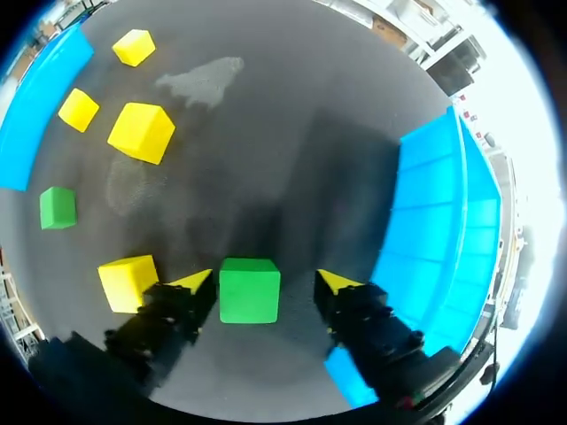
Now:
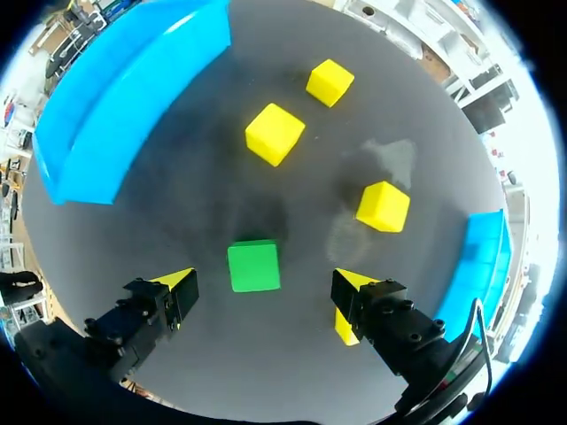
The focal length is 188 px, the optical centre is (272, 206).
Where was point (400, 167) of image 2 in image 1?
[203, 87]
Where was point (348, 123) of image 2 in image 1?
[148, 71]
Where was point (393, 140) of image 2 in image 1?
[201, 63]
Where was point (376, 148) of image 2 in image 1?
[172, 79]
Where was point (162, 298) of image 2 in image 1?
on the gripper
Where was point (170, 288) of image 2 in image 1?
on the gripper
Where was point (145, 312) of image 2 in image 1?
on the gripper
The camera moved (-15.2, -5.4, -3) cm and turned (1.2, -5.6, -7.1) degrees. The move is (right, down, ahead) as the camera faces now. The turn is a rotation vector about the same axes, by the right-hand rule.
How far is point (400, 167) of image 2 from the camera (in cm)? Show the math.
Same point in image 1: (203, 87)
Lens distortion: too large to triangulate
Depth ≈ 14.7 cm
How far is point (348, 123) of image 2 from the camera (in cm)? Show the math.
Same point in image 1: (148, 71)
Lens distortion: too large to triangulate
Depth ≈ 14.8 cm
